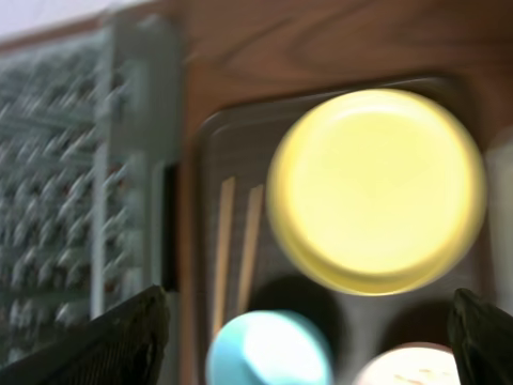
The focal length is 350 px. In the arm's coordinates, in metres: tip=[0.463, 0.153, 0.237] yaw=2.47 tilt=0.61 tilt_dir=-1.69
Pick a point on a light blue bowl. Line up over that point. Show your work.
Light blue bowl: pixel (268, 351)
Spot straight below the gripper: (395, 250)
Gap right in the image ≈ -0.129 m
Gap up in the image ≈ -0.108 m
Image right, in the arm's axes = (cos(yaw), sin(yaw)) = (cos(2.47), sin(2.47)) = (-0.783, 0.622)
Image up, in the arm's axes = (-sin(yaw), cos(yaw)) = (-0.622, -0.783)
Move = gap right × image right + gap up × image up = -0.129 × (-0.783, 0.622) + (-0.108) × (-0.622, -0.783) = (0.168, 0.004) m
Goal = tip + move = (0.463, 0.153) + (0.168, 0.004) = (0.631, 0.157) m
Distance to move = √(0.168² + 0.004²) = 0.168 m
Lined up before moving (within 0.02 m)? 0.168 ≥ 0.02, so no
